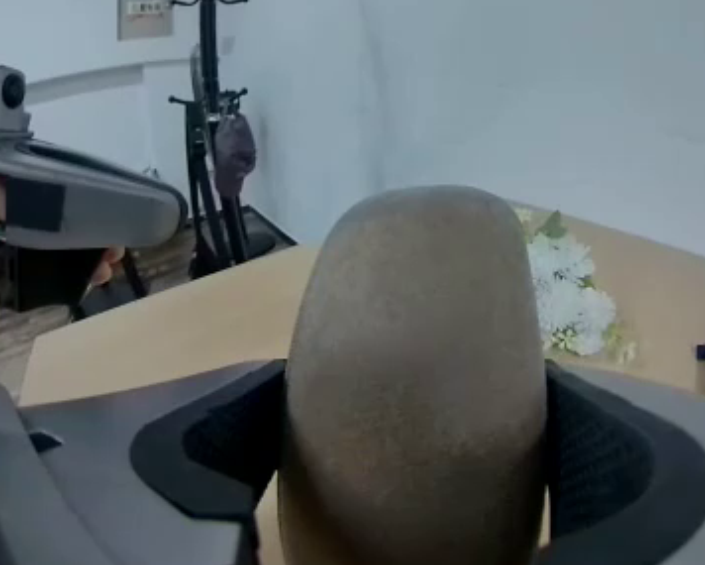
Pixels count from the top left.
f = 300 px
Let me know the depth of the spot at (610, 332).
25.7 cm.
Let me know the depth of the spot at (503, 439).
6.7 cm.
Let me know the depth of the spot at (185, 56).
217.7 cm.
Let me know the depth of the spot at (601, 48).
38.8 cm.
